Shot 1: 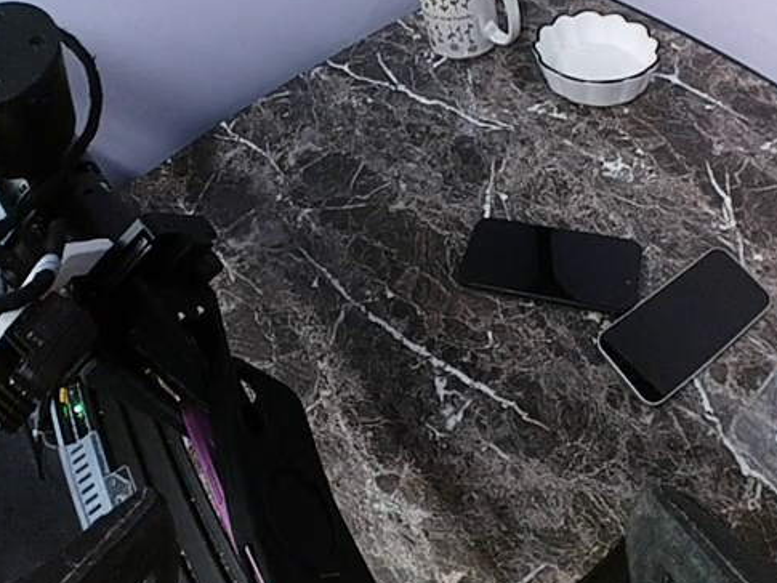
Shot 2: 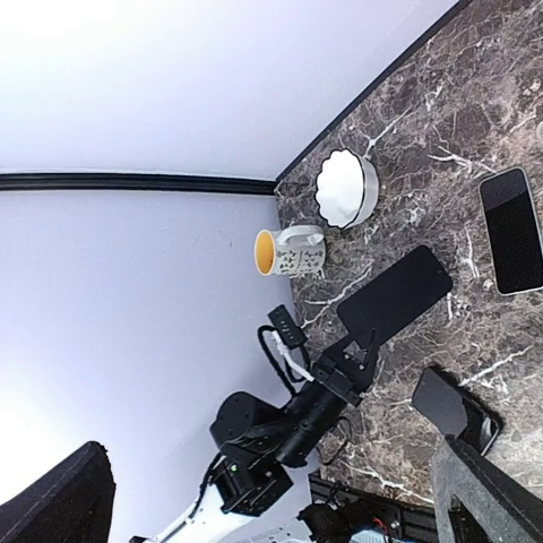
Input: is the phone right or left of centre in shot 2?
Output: right
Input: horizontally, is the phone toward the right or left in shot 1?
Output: right
